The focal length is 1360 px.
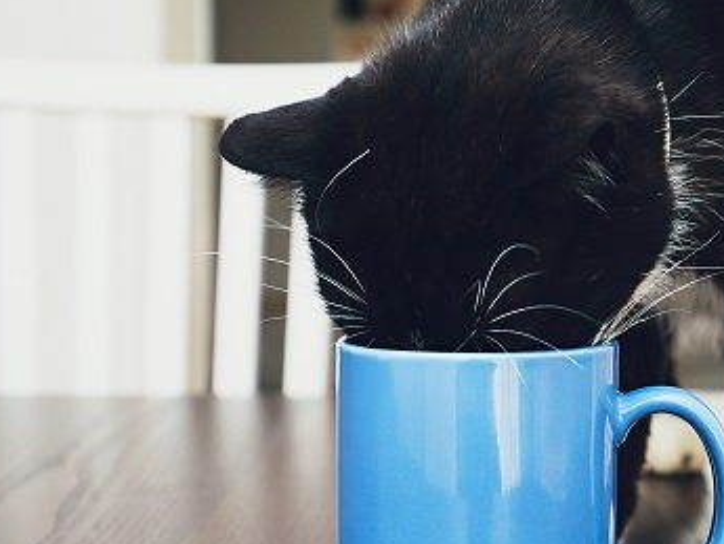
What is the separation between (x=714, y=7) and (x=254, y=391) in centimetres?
63

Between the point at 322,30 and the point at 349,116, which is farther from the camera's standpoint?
the point at 322,30

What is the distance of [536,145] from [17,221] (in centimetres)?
82

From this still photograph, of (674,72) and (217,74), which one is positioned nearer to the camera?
(674,72)

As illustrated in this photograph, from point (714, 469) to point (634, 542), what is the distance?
0.58 feet

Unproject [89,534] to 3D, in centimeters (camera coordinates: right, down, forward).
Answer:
(-13, 13, 66)

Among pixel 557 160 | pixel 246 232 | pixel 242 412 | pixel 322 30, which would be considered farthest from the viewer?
pixel 322 30

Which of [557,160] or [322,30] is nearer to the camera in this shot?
[557,160]

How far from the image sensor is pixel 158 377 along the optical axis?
4.17ft

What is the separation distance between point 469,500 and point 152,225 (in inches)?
32.8

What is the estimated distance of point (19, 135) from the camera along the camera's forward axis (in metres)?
1.26

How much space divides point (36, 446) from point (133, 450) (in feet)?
0.22

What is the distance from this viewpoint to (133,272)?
2.37m

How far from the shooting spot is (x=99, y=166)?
1.24 meters

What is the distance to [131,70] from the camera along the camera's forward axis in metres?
1.24

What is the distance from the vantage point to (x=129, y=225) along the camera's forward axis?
7.75ft

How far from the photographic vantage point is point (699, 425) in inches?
18.2

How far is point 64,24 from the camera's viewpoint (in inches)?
89.4

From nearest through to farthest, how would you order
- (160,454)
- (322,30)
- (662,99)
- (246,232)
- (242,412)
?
(662,99) < (160,454) < (242,412) < (246,232) < (322,30)

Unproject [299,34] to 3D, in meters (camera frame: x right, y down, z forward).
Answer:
(-0.19, -0.72, 4.15)

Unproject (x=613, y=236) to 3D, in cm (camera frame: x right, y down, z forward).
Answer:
(11, -2, 58)

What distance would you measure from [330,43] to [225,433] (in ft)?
11.3

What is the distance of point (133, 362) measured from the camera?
2.35 metres
